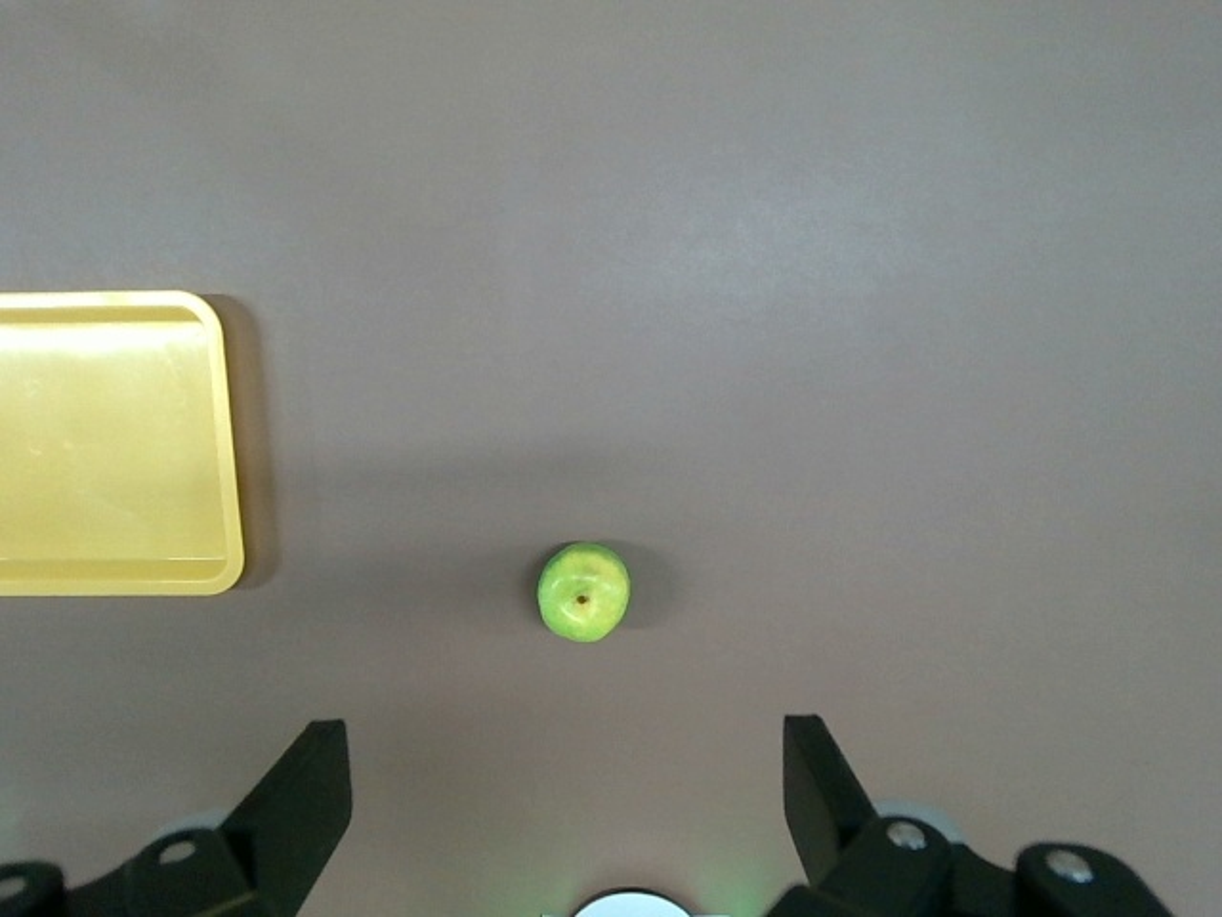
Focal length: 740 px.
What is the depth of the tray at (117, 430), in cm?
64.6
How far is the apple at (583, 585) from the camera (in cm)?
60.3
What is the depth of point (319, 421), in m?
0.649
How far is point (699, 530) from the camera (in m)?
0.654
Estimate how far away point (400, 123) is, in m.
0.607
